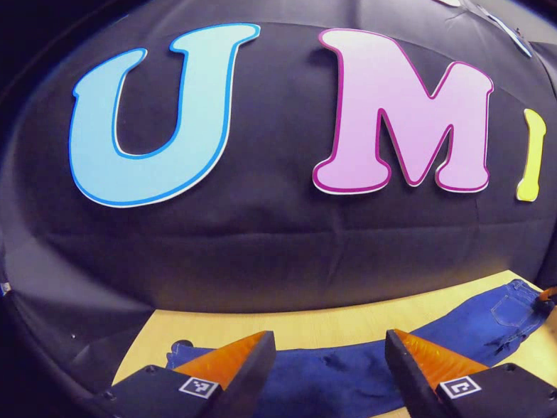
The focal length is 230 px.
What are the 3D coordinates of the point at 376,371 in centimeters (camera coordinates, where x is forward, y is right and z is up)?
(26.8, 15.1, -31.7)

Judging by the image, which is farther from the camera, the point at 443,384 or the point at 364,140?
the point at 364,140

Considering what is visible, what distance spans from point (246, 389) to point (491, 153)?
506 mm

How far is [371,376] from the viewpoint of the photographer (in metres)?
0.260

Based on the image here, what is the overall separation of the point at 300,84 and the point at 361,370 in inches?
20.45

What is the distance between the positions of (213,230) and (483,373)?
35.8 cm

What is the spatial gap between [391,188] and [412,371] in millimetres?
297

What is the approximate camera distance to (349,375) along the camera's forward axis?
0.275 m

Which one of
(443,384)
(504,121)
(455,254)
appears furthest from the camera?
(455,254)

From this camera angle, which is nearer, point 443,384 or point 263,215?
point 443,384

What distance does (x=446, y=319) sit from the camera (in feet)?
1.140

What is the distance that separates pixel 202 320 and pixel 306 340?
26.7 cm

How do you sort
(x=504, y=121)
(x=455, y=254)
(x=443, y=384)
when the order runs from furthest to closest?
(x=455, y=254), (x=504, y=121), (x=443, y=384)

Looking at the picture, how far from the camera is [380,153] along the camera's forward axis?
29.3 cm

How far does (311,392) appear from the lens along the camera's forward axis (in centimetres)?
25.7

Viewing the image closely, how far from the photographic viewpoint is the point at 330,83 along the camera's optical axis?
26.1 centimetres

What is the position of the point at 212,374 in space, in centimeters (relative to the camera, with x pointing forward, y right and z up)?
(8.2, -4.0, -8.9)

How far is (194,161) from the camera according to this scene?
289mm

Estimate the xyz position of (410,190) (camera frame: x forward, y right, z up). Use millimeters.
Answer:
(312, 203, 38)

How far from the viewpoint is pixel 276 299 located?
1.429 ft

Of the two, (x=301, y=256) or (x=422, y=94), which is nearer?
(x=422, y=94)

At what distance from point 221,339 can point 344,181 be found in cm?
45.1

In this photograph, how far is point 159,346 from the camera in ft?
1.288
